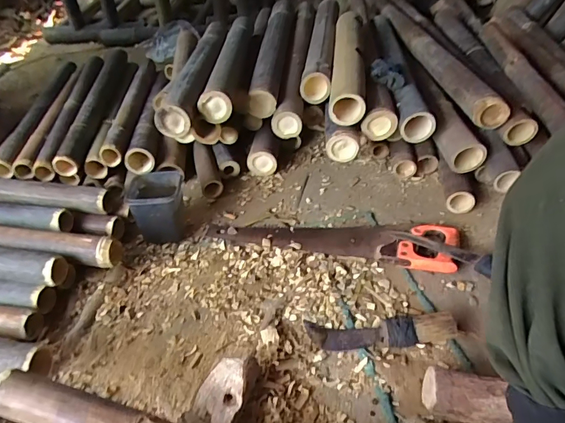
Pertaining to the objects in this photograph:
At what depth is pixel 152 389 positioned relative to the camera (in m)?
0.639

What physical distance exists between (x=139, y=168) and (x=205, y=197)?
0.593 feet

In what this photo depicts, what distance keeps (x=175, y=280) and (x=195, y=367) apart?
19.3cm

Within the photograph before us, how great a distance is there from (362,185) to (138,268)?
1.816 feet

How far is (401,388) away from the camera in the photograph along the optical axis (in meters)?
0.641

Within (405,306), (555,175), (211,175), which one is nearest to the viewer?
(555,175)

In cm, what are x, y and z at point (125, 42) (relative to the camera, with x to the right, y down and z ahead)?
(-68.9, -73.9, 180.2)

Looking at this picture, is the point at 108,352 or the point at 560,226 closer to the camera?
the point at 560,226

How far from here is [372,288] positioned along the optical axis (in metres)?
0.786

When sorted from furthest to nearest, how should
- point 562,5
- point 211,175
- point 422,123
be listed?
1. point 562,5
2. point 211,175
3. point 422,123

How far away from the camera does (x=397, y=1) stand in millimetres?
1651

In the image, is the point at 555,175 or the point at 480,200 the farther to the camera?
the point at 480,200

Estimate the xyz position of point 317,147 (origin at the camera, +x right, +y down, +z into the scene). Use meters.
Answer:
(0.088, -0.167, 1.140)

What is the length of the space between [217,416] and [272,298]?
254mm

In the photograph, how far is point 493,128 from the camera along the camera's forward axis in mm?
891

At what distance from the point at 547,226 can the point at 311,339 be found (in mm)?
478

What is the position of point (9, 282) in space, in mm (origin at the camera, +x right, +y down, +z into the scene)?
(-509, 132, 729)

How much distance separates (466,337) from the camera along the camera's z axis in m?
0.710

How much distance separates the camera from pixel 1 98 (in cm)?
142.8

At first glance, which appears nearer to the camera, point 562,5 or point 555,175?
point 555,175

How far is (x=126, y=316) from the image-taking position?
74.2 cm

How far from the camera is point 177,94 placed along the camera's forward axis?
92.2 centimetres

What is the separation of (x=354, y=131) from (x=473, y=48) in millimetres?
497
